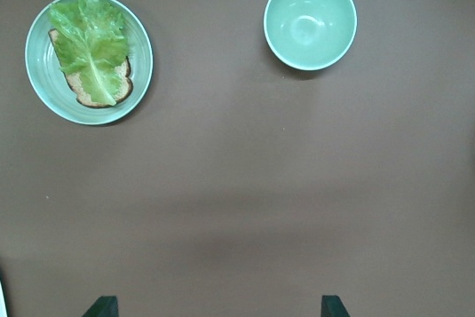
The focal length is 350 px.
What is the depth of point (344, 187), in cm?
57.7
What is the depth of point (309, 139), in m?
0.57
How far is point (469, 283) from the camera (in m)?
0.60
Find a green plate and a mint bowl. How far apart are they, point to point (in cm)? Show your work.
Green plate: at (47, 78), depth ≈ 54.5 cm
Mint bowl: at (309, 16), depth ≈ 53.0 cm
Offset across the image ≈ 42.5 cm
Depth offset = 54.5 − 53.0 = 1.5 cm
Straight-line distance = √(offset across the image² + depth offset²) = √(42.5² + 1.5²) = 42.5 cm
